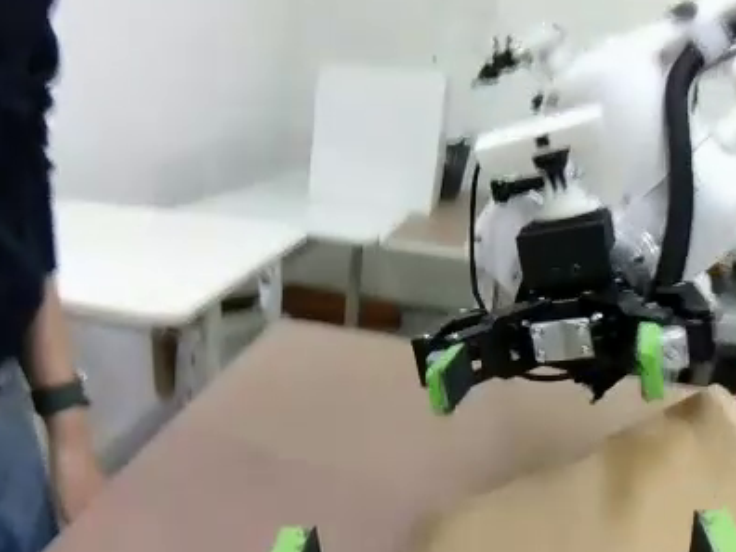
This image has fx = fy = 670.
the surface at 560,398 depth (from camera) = 27.5 inches
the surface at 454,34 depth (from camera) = 115.0 inches
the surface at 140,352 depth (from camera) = 83.3 inches
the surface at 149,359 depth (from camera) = 86.1 inches
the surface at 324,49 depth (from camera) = 121.2 inches
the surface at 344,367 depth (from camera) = 29.0 inches
